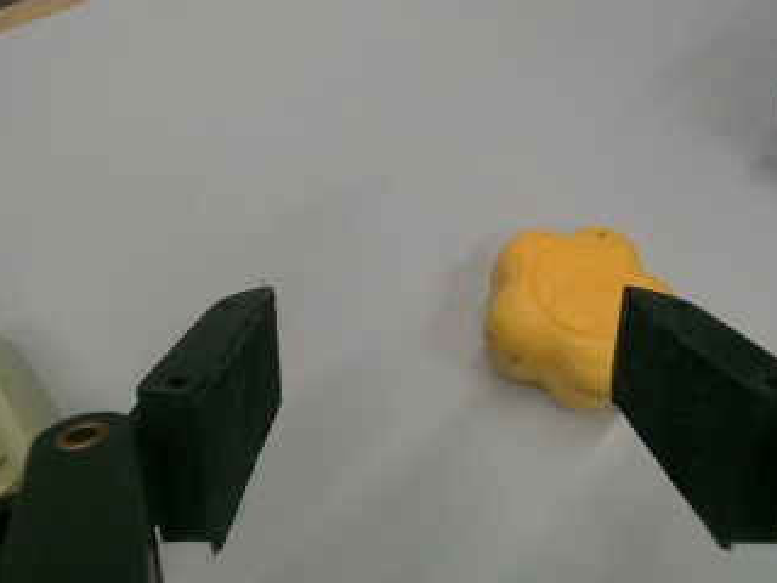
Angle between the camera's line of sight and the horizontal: 57 deg
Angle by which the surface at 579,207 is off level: 0 deg
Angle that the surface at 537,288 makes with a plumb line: 85 deg
